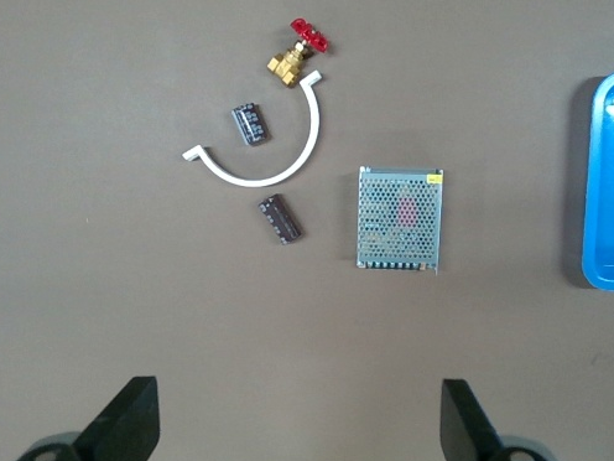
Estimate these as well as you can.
Prompt: Guess how far the spot at column 613, row 301 is from the lens.
Response: 606 mm

Prompt: Under 380 mm from the camera, the spot at column 509, row 424? Answer yes or no.
Response: No

Prompt: If I'm looking through this camera, how far away is the spot at column 121, row 65?
Response: 619 mm

Prompt: How far away does the spot at column 187, row 112 sit from the point where this was shot?
Response: 621 mm

Prompt: how far the spot at column 146, row 145 from the spot at column 121, row 65
Response: 105 mm

Prompt: How far does the spot at column 48, row 315 sit from the spot at column 613, row 301?
Response: 767 mm

